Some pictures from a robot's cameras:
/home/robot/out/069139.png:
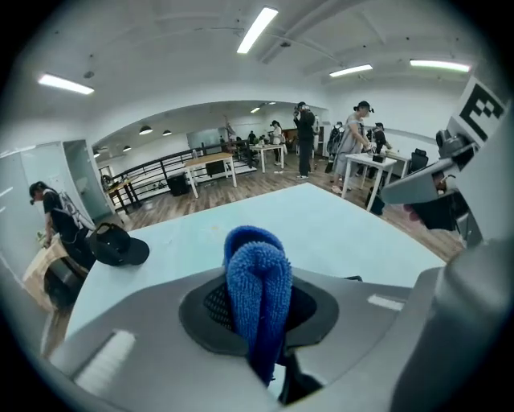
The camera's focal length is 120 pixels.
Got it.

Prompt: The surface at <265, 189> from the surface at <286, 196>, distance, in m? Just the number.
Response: 1.92

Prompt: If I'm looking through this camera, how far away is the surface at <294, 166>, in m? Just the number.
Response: 3.94

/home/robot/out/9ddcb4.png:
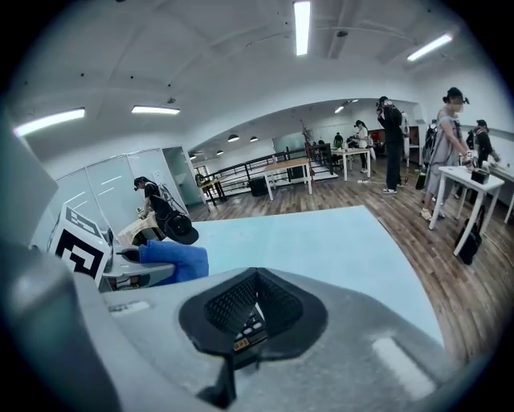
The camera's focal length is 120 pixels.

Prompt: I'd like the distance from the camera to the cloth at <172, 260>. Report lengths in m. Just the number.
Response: 0.17

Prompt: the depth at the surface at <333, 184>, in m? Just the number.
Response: 2.79

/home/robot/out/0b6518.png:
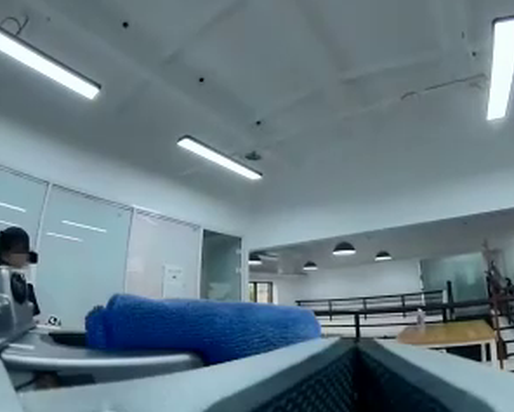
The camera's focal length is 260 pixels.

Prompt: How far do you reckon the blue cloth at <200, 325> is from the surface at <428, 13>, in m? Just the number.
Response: 2.89

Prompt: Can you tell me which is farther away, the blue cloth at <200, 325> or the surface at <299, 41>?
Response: surface at <299, 41>

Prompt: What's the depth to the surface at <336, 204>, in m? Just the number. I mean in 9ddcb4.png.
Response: 1.92

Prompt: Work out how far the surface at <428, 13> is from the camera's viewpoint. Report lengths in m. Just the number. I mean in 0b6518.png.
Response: 1.74

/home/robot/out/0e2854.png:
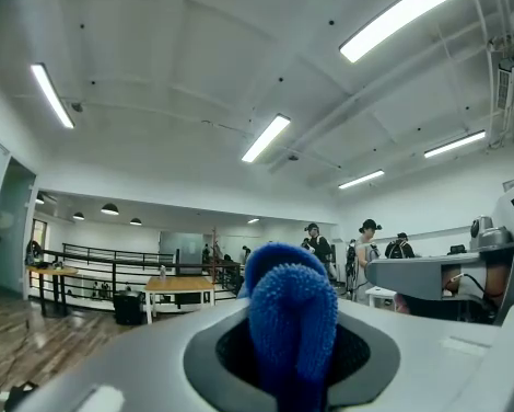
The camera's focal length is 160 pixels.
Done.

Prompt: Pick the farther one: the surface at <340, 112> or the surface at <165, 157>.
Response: surface at <165, 157>

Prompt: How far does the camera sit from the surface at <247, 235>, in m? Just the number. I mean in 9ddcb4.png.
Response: 0.55

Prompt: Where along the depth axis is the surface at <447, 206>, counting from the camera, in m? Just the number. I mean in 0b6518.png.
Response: 2.86

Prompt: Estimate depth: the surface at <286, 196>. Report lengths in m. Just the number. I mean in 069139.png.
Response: 0.60

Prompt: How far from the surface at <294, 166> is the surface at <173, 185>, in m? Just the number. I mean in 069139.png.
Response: 3.71

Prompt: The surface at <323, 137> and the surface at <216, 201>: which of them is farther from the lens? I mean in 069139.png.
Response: surface at <323, 137>

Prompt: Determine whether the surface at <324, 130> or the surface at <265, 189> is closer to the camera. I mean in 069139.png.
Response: surface at <265, 189>

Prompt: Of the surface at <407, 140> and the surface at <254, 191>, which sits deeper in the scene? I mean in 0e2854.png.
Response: surface at <254, 191>

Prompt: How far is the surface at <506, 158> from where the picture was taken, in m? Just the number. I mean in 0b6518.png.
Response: 2.41

